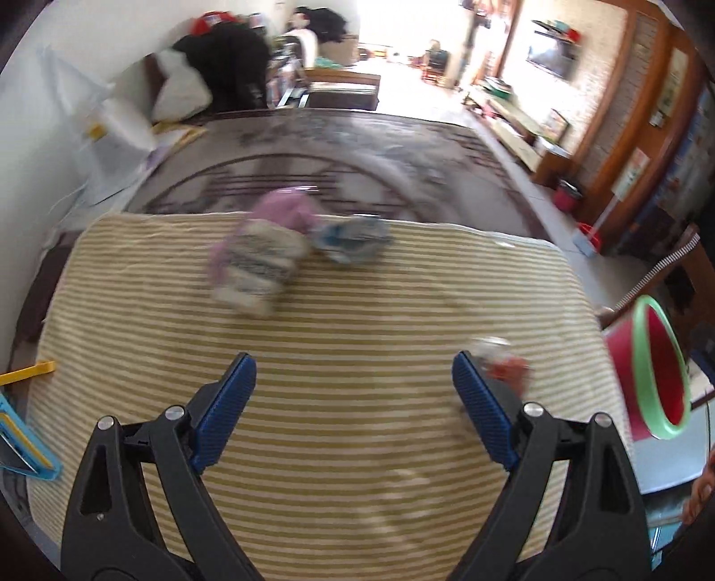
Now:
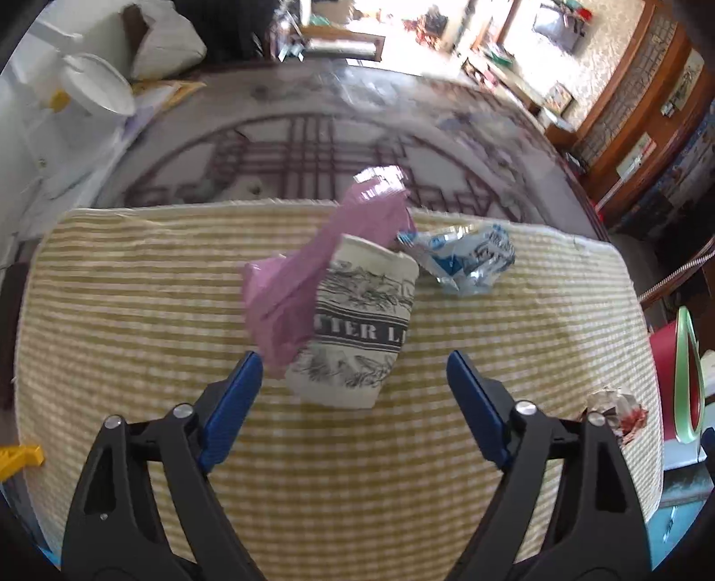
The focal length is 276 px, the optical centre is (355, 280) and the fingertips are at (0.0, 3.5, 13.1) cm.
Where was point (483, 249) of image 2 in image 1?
[358, 234]
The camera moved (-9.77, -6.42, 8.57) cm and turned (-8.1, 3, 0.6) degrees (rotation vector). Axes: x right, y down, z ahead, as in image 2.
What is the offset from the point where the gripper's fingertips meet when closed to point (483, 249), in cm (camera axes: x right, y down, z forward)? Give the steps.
In image 1: (358, 234)
Lens distortion: too large to triangulate
Estimated depth ≈ 18.1 cm
Right of the camera ≈ 9.1 cm
Down from the camera ≈ -2.2 cm
Offset = (right, down, depth) - fingertips = (9.1, -2.2, 18.1) - (0.0, 3.5, 13.1) = (9.1, -5.7, 5.0) cm
Would the fingertips close on that exact spot? no
